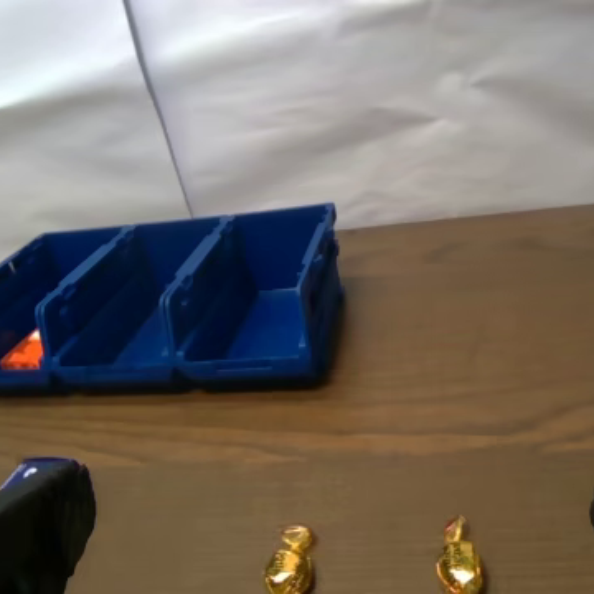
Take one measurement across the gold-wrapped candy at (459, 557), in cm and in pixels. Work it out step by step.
Actual size ≈ 2.0 cm
Edge pixels: (436, 566), (476, 551)
Apparent size = √((476 - 436)² + (566 - 551)²) = 43 px
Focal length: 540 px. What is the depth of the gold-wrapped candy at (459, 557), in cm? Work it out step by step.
Depth = focal length · actual size / apparent size = 540 · 2.0 / 43 = 25.1 cm
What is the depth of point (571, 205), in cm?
57.4
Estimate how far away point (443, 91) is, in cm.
52.6
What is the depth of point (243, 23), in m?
0.513
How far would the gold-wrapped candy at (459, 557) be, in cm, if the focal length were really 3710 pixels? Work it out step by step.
Depth = focal length · actual size / apparent size = 3710 · 2.0 / 43 = 172.6 cm
